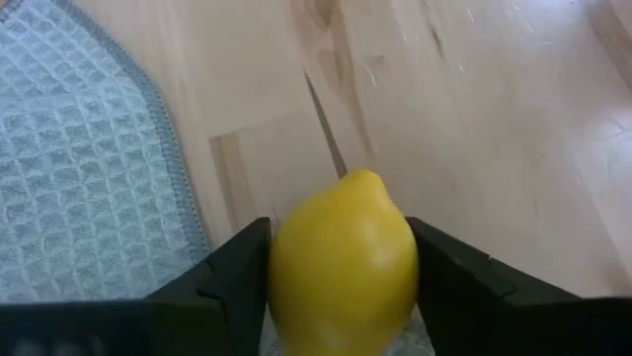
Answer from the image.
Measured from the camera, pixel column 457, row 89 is 126 mm away.
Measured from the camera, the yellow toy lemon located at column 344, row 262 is 79 mm away.
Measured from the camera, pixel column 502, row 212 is 117 mm away.
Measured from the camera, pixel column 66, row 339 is 35 mm away.
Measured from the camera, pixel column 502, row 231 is 116 mm away.
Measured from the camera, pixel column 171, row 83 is 128 mm away.
